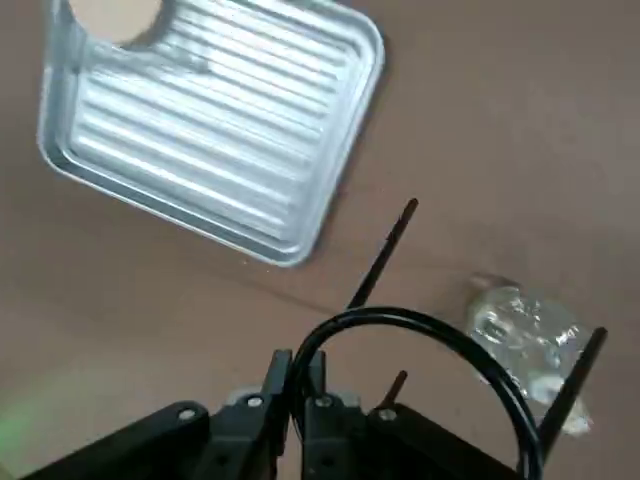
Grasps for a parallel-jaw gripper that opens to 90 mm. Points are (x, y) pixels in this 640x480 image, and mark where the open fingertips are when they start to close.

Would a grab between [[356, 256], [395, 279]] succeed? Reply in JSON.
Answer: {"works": true}

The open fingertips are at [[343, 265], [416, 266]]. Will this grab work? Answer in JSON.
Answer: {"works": true}

